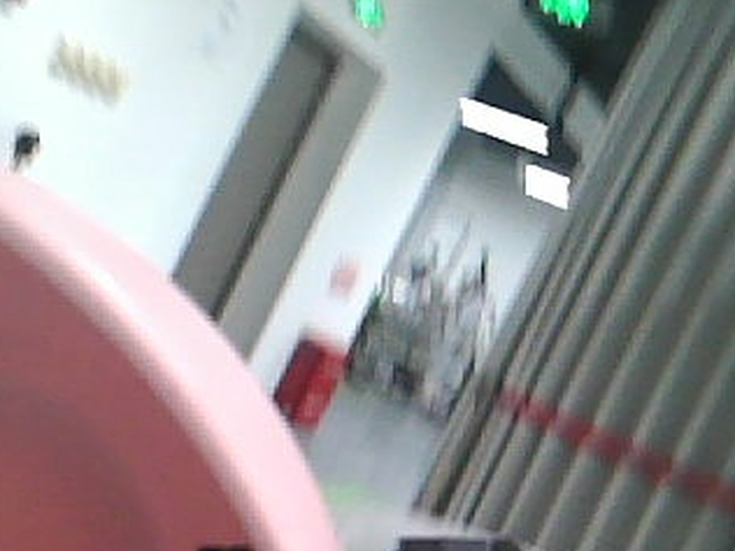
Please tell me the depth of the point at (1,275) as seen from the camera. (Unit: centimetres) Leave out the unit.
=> 13.3
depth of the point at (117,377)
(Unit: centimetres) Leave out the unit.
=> 13.9
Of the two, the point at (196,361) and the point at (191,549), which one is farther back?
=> point at (191,549)
